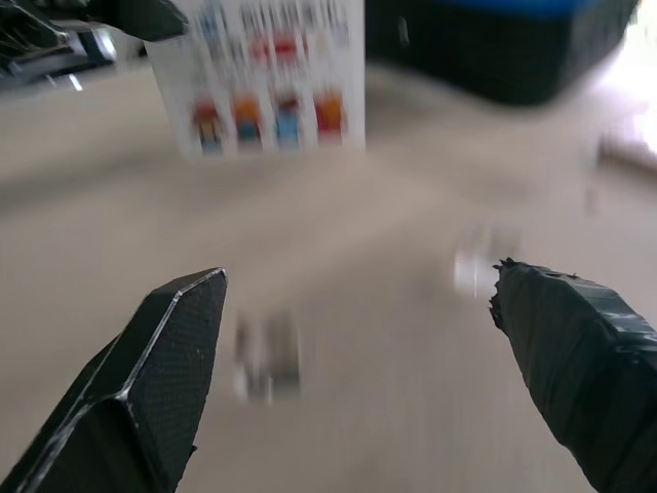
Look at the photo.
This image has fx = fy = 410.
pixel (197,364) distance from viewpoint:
0.08 m
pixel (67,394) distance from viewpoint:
0.06 m
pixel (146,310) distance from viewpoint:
0.07 m
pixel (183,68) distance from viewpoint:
0.30 m
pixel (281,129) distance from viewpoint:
0.33 m
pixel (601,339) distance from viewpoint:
0.07 m
